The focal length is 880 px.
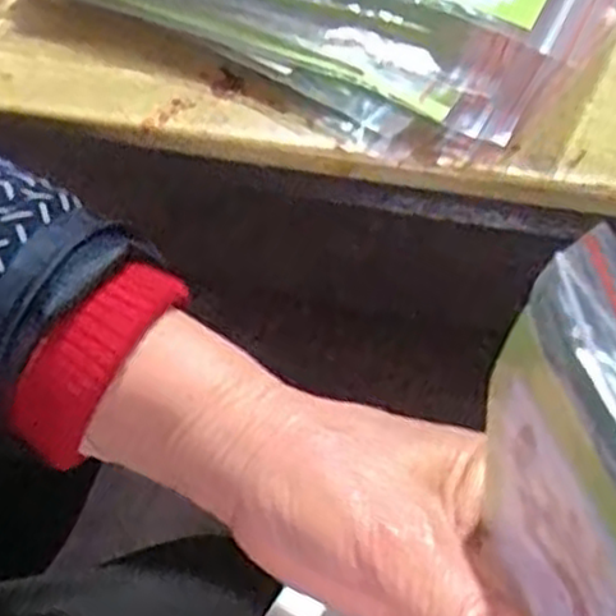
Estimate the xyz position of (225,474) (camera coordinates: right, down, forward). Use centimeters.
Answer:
(-2.5, 5.0, 26.8)

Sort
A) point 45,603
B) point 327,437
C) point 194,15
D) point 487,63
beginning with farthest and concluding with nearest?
point 45,603
point 194,15
point 487,63
point 327,437

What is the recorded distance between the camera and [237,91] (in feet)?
1.253

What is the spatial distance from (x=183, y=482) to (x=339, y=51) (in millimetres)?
182

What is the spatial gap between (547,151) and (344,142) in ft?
0.264

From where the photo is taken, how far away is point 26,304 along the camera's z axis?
27.6cm

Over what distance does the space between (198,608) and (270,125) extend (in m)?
0.252

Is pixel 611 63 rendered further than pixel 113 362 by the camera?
Yes

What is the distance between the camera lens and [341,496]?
248 mm

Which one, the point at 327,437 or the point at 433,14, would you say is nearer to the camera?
the point at 327,437

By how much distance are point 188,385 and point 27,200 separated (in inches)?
3.41

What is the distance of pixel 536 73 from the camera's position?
1.089 feet

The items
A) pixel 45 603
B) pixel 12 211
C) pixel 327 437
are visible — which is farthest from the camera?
pixel 45 603

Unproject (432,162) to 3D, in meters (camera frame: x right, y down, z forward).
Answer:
(0.049, -0.058, 0.352)

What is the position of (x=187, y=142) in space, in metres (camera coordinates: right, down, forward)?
(-0.051, -0.070, 0.364)

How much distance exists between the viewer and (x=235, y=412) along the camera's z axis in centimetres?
27.2

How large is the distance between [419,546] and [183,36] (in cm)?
24.9

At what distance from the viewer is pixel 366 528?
0.242 meters

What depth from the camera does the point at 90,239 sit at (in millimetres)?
288

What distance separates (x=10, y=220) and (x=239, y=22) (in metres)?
0.143

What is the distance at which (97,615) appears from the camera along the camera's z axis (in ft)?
1.461

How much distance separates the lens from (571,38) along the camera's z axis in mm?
416

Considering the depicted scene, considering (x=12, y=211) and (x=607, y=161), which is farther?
(x=607, y=161)
